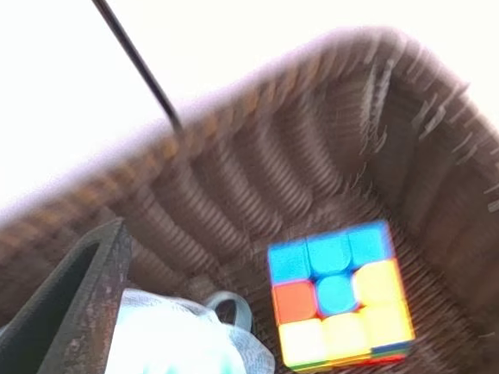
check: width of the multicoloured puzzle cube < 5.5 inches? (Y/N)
Y
